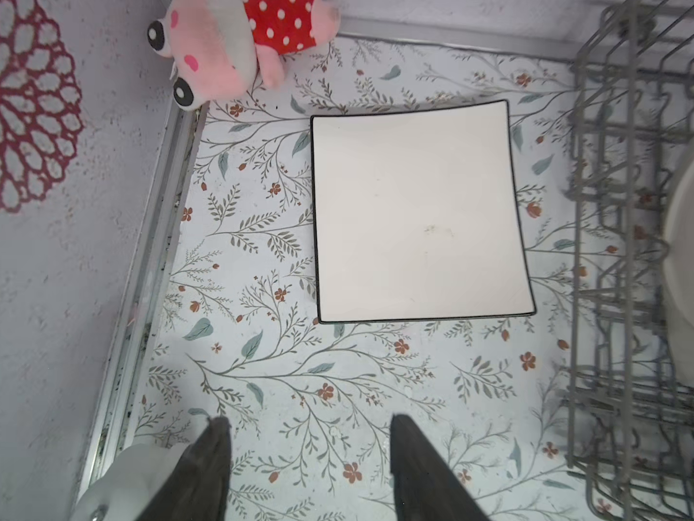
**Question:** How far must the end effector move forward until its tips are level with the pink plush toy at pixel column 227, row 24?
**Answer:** 33.3cm

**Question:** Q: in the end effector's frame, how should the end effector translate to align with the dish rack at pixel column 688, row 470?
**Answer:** 35.5cm to the right / 22.3cm down

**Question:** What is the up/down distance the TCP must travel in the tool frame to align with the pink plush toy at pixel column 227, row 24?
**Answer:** 13.1cm up

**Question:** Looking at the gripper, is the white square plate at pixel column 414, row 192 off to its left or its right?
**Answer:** Right

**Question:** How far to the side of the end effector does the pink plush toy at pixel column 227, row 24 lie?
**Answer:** 8.3cm to the left

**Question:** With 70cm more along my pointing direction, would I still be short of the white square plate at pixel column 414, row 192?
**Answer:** No

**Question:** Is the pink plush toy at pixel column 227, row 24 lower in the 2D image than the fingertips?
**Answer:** No

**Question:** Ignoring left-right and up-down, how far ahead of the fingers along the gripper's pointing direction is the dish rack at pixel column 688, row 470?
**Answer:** 12.1cm

